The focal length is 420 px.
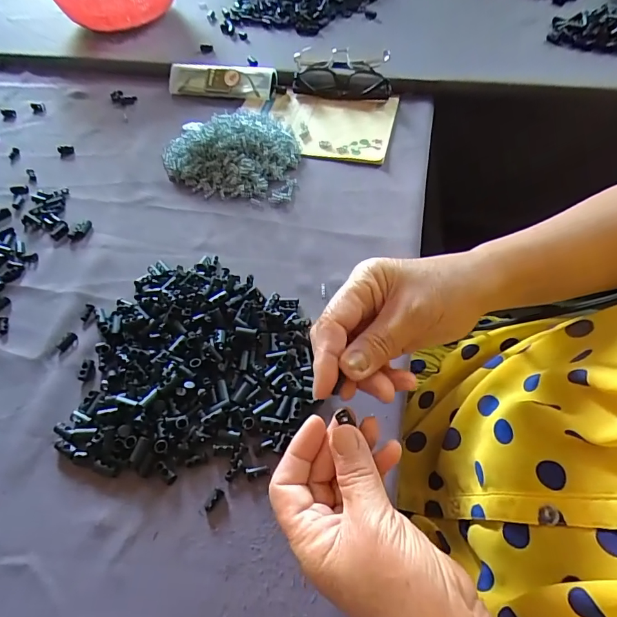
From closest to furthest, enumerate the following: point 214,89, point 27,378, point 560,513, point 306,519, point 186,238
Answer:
point 306,519 → point 560,513 → point 27,378 → point 186,238 → point 214,89

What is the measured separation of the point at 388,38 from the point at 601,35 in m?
0.305

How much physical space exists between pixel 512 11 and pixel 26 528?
3.000 ft

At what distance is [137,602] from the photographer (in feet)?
0.890

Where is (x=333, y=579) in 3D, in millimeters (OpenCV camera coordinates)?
(13, 135, 207)

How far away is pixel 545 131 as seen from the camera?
1.878ft

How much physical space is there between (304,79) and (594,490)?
0.557m

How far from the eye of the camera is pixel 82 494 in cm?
31.0

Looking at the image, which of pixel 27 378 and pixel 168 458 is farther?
pixel 27 378

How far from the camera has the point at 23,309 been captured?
41.2 cm

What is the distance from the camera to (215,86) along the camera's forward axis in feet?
1.952

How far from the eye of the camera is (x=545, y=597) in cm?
23.1

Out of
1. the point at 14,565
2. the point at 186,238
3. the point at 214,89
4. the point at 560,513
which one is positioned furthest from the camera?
the point at 214,89

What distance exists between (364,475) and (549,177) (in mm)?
607

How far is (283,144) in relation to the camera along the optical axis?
0.505 meters

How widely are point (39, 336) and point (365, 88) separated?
497mm

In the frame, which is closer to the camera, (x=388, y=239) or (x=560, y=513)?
(x=560, y=513)

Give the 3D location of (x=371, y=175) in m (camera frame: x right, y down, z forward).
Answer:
(0.073, -0.155, 0.486)

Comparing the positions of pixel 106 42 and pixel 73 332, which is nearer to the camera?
pixel 73 332

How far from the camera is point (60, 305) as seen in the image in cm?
40.9

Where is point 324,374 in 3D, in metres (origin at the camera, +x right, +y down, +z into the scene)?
(0.010, 0.040, 0.251)

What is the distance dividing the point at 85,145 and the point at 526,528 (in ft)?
2.082

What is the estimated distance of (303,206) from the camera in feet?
1.534
